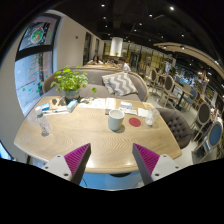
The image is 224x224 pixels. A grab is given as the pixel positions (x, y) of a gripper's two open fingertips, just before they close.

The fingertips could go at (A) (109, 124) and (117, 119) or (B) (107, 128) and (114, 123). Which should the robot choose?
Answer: A

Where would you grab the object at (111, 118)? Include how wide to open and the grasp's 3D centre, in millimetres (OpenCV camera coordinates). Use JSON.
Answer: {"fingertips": [[108, 117], [124, 120]], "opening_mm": 90, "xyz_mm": [21, 40, 483]}

